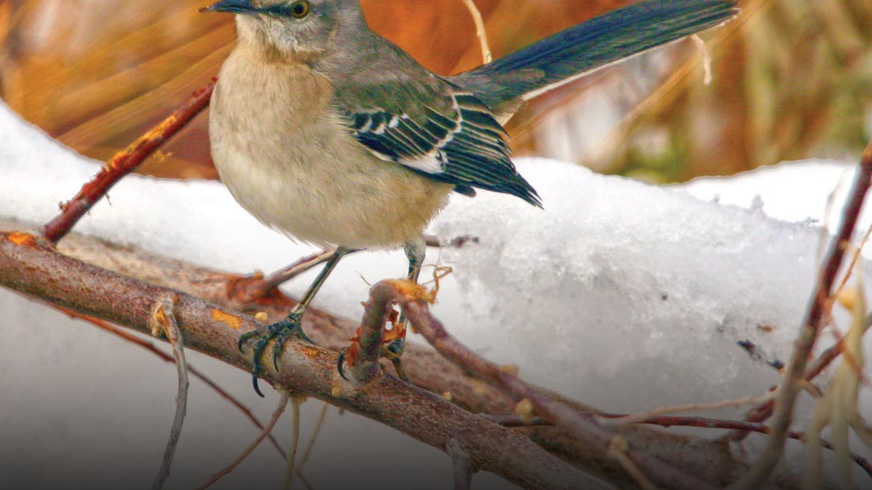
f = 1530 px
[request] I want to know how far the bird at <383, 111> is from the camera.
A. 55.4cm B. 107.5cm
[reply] A. 55.4cm
